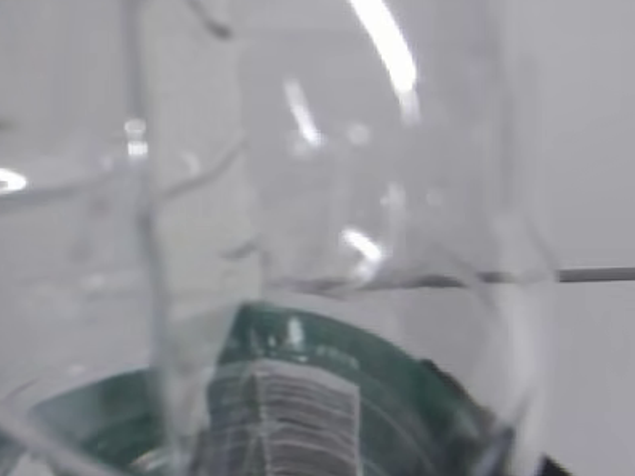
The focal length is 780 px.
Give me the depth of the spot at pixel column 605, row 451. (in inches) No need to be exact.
11 inches
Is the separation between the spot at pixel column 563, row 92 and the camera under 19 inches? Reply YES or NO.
YES
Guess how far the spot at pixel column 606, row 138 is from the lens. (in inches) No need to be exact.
11 inches
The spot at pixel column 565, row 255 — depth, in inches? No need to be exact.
11 inches
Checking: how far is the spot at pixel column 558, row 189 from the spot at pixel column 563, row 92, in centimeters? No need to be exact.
3 centimeters
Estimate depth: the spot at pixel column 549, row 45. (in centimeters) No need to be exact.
29 centimeters
